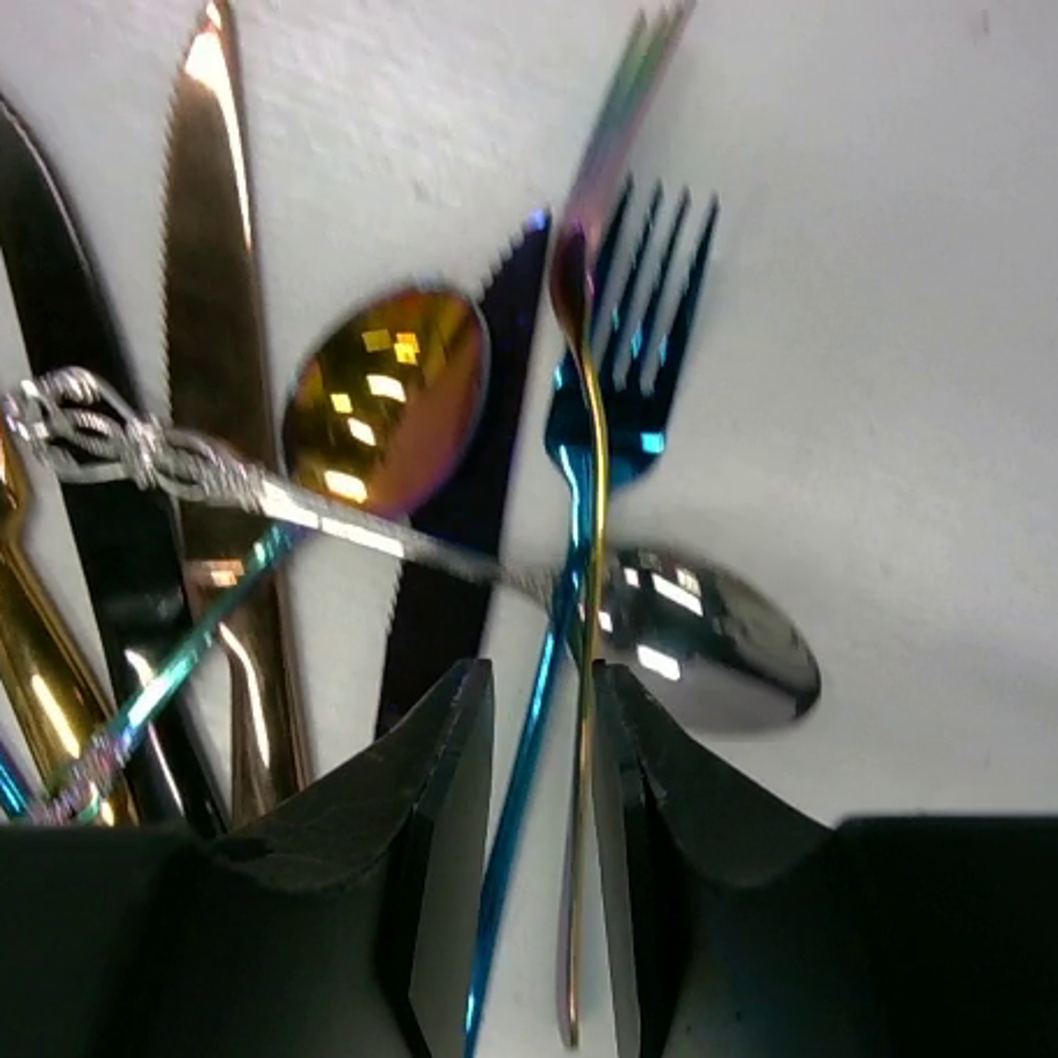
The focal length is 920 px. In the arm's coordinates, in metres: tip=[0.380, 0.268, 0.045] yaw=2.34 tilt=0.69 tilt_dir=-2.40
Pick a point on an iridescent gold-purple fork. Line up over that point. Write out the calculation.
Iridescent gold-purple fork: pixel (599, 493)
Where the gripper would land: (537, 621)
Error right in the image ≈ 0.013 m
Error up in the image ≈ 0.026 m
Image right, in the arm's axes = (cos(yaw), sin(yaw)) = (cos(2.34), sin(2.34)) = (-0.696, 0.718)
Image up, in the arm's axes = (-sin(yaw), cos(yaw)) = (-0.718, -0.696)
Move = error right * image right + error up * image up = 0.013 * (-0.696, 0.718) + 0.026 * (-0.718, -0.696) = (-0.028, -0.009) m
Target = tip + move = (0.380, 0.268) + (-0.028, -0.009) = (0.352, 0.259) m
Length of the move = sqrt((-0.028)^2 + (-0.009)^2) = 0.029 m
Lined up already (within 0.02 m)? 0.029 >= 0.02, so no
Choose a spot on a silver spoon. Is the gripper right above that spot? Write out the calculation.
Silver spoon: pixel (697, 639)
Where the gripper would land: (537, 621)
Error right in the image ≈ 0.031 m
Error up in the image ≈ -0.002 m
Image right, in the arm's axes = (cos(yaw), sin(yaw)) = (cos(2.34), sin(2.34)) = (-0.696, 0.718)
Image up, in the arm's axes = (-sin(yaw), cos(yaw)) = (-0.718, -0.696)
Move = error right * image right + error up * image up = 0.031 * (-0.696, 0.718) + (-0.002) * (-0.718, -0.696) = (-0.020, 0.024) m
Target = tip + move = (0.380, 0.268) + (-0.020, 0.024) = (0.360, 0.292) m
Length of the move = sqrt((-0.020)^2 + 0.024^2) = 0.031 m
Lined up (within 0.02 m)? 0.031 >= 0.02, so no
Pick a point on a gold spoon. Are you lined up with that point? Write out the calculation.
Gold spoon: pixel (383, 395)
Where the gripper would land: (537, 621)
Error right in the image ≈ -0.027 m
Error up in the image ≈ 0.046 m
Image right, in the arm's axes = (cos(yaw), sin(yaw)) = (cos(2.34), sin(2.34)) = (-0.696, 0.718)
Image up, in the arm's axes = (-sin(yaw), cos(yaw)) = (-0.718, -0.696)
Move = error right * image right + error up * image up = -0.027 * (-0.696, 0.718) + 0.046 * (-0.718, -0.696) = (-0.014, -0.051) m
Target = tip + move = (0.380, 0.268) + (-0.014, -0.051) = (0.366, 0.217) m
Length of the move = sqrt((-0.014)^2 + (-0.051)^2) = 0.053 m
Lined up (within 0.02 m)? 0.053 >= 0.02, so no
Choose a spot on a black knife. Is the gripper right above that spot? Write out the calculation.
Black knife: pixel (35, 279)
Where the gripper would land: (537, 621)
Error right in the image ≈ -0.094 m
Error up in the image ≈ 0.069 m
Image right, in the arm's axes = (cos(yaw), sin(yaw)) = (cos(2.34), sin(2.34)) = (-0.696, 0.718)
Image up, in the arm's axes = (-sin(yaw), cos(yaw)) = (-0.718, -0.696)
Move = error right * image right + error up * image up = -0.094 * (-0.696, 0.718) + 0.069 * (-0.718, -0.696) = (0.016, -0.116) m
Target = tip + move = (0.380, 0.268) + (0.016, -0.116) = (0.396, 0.152) m
Length of the move = sqrt(0.016^2 + (-0.116)^2) = 0.117 m
Lined up (within 0.02 m)? 0.117 >= 0.02, so no
